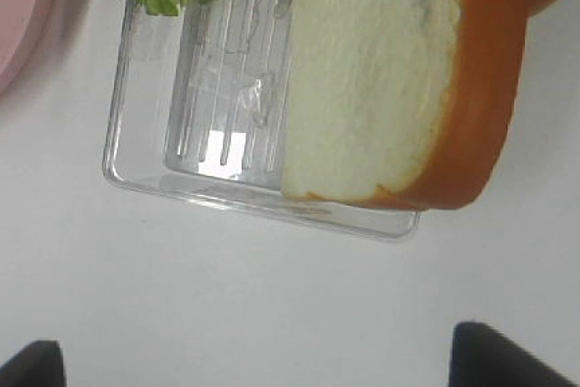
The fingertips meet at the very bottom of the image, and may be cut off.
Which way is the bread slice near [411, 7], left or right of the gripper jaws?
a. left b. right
b
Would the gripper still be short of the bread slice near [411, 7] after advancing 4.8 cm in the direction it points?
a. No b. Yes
b
